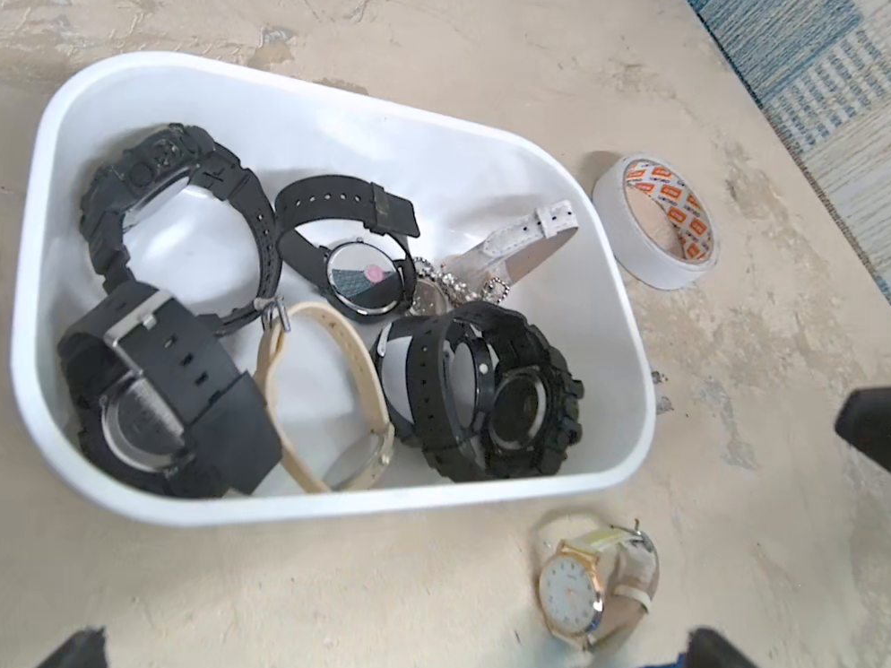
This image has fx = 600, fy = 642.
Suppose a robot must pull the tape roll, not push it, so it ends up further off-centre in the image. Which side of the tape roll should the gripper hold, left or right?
right

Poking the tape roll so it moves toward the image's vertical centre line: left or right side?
right

